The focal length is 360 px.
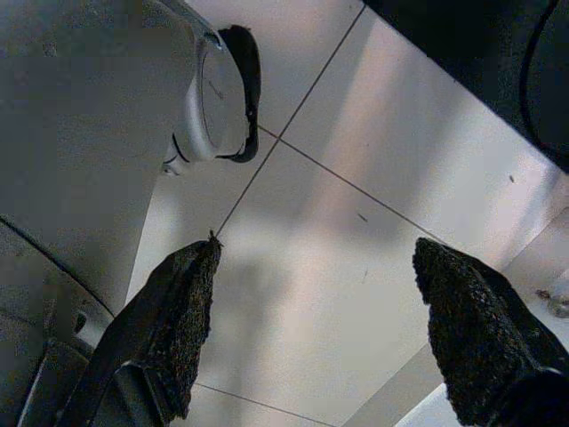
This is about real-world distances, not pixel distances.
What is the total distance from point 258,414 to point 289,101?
26.86 inches

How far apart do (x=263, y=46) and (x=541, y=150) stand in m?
0.50

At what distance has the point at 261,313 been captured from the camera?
27.46 inches

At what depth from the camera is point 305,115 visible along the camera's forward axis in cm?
57.6

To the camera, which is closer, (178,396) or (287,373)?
(178,396)

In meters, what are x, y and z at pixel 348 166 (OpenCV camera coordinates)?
(0.107, -0.071, 0.603)

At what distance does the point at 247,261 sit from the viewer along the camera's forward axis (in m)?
0.65

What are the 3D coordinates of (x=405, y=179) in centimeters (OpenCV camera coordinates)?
(20.7, -5.1, 61.5)

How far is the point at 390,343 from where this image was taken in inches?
28.83

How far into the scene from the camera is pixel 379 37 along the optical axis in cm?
54.3

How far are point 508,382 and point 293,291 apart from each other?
621 mm

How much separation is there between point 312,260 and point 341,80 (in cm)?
31.0

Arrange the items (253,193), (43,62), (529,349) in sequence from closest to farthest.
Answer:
(529,349), (43,62), (253,193)

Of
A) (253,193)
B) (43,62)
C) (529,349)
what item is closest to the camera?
(529,349)

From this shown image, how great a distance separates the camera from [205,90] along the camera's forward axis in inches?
8.60

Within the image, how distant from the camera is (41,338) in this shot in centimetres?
7.8

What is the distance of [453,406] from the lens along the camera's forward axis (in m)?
0.09

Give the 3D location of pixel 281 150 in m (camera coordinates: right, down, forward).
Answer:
(-0.005, -0.094, 0.582)

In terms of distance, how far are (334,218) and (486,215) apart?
278mm

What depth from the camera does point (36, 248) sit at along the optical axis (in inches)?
3.33

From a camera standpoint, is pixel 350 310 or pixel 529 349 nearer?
pixel 529 349

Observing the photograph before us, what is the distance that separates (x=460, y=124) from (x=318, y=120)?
238mm
